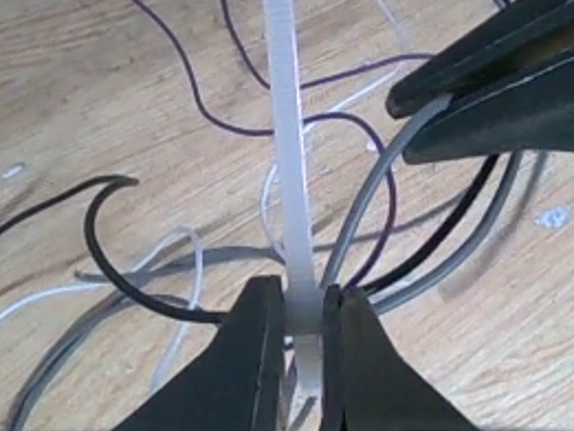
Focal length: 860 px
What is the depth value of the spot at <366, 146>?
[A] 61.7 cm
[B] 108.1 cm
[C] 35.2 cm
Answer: C
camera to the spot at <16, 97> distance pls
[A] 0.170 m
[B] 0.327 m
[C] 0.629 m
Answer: B
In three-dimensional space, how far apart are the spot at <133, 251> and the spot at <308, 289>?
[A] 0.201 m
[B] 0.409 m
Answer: A
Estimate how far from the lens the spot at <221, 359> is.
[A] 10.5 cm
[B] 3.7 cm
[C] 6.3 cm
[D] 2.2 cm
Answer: A
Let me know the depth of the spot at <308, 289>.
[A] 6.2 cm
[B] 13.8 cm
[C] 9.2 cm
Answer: B
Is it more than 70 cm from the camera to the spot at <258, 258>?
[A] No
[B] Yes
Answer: A
